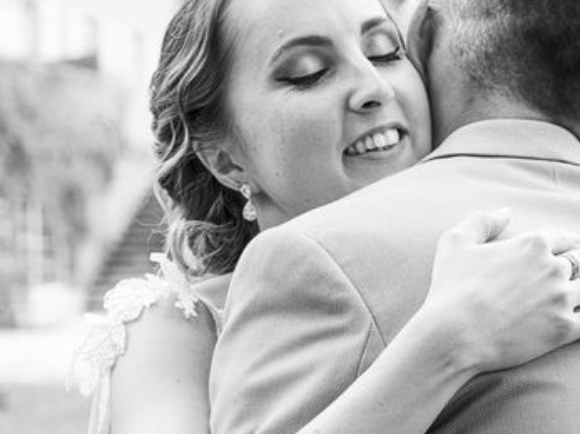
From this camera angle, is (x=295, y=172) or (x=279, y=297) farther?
(x=295, y=172)

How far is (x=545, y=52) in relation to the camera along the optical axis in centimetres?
176

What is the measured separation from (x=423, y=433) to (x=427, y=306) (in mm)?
162

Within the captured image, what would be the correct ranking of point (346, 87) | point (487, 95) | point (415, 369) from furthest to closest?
point (346, 87), point (487, 95), point (415, 369)

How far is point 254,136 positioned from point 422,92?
0.34 metres

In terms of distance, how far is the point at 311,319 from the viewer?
1598mm

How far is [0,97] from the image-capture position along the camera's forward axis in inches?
887

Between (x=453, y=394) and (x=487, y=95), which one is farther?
(x=487, y=95)

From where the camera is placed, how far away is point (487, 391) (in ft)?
5.17

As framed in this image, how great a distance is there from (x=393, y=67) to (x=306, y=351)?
2.51ft

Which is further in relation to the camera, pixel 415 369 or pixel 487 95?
pixel 487 95

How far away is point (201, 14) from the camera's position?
7.88ft

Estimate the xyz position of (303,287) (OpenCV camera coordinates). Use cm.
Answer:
(2, 9, 160)

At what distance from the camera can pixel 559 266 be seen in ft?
5.36

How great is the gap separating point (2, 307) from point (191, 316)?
21.2 metres

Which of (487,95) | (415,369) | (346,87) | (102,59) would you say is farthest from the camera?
(102,59)

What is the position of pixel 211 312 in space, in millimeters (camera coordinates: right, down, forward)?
(-151, 185, 2409)

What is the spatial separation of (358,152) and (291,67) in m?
0.19

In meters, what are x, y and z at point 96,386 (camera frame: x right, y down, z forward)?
(-0.38, 0.33, 2.43)

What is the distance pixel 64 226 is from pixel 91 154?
1.59 metres

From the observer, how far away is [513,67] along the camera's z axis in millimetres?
1797

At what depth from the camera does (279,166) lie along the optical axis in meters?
2.26

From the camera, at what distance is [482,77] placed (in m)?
1.85
